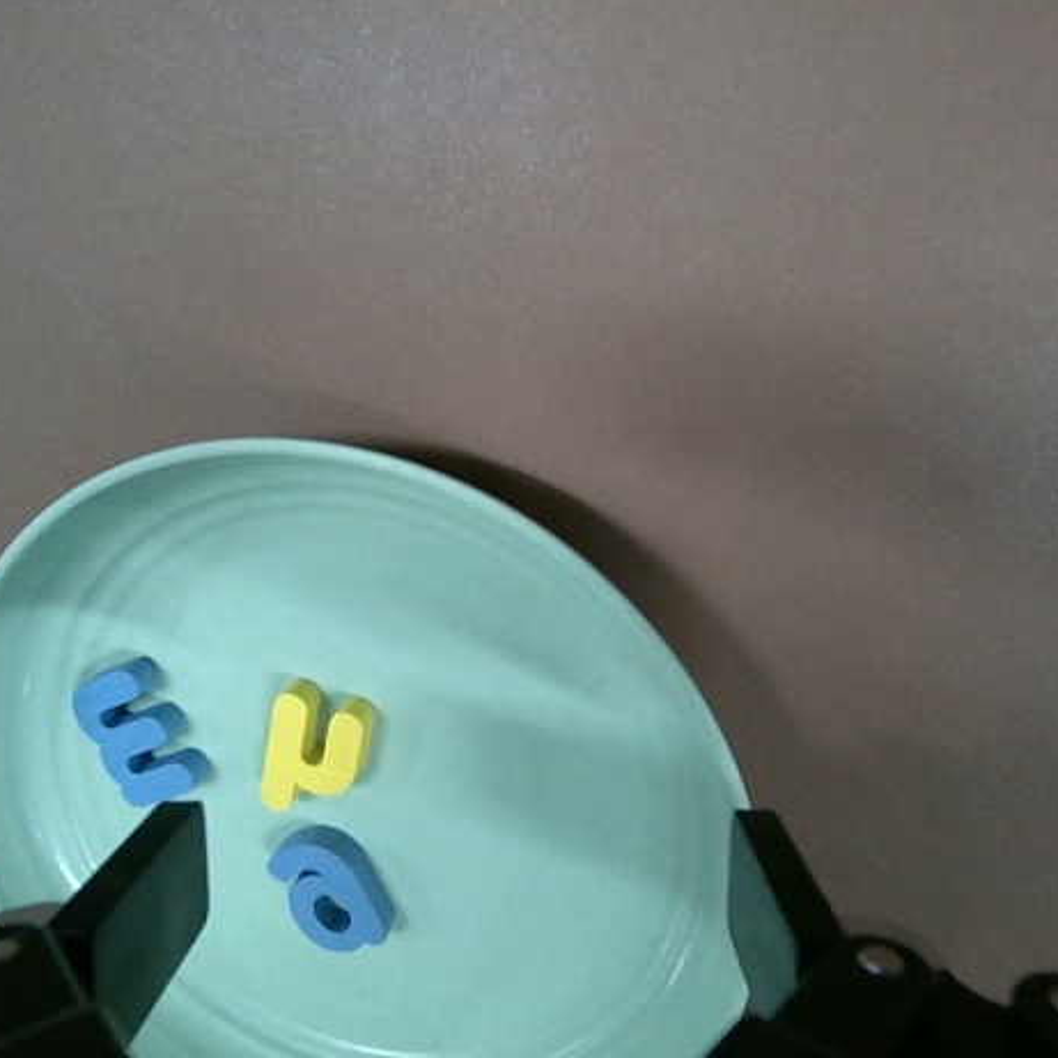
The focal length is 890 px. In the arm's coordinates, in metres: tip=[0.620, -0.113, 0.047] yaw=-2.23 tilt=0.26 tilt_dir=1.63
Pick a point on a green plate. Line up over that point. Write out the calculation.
Green plate: at (473, 579)
Spot straight below the gripper: (520, 732)
Gap right in the image ≈ -0.009 m
Gap up in the image ≈ 0.038 m
Image right, in the arm's axes = (cos(yaw), sin(yaw)) = (cos(-2.23), sin(-2.23)) = (-0.612, -0.790)
Image up, in the arm's axes = (-sin(yaw), cos(yaw)) = (0.790, -0.612)
Move = gap right · image right + gap up · image up = -0.009 · (-0.612, -0.790) + 0.038 · (0.790, -0.612) = (0.036, -0.016) m
Target = tip + move = (0.620, -0.113) + (0.036, -0.016) = (0.656, -0.129) m
Distance to move = √(0.036² + (-0.016)²) = 0.039 m
Lined up already (within 0.02 m)? 0.039 ≥ 0.02, so no
